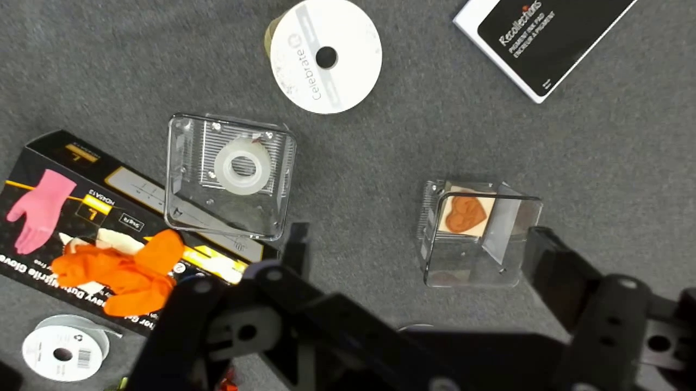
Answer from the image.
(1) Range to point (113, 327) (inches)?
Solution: Around 18.2 in
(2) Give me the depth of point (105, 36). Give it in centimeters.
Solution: Around 34.9 cm
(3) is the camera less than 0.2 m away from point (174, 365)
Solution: Yes
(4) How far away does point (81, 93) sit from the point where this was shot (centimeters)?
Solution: Around 36.6 cm
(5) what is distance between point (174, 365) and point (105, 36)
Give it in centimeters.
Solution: Around 36.7 cm
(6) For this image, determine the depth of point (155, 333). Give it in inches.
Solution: Around 3.5 in
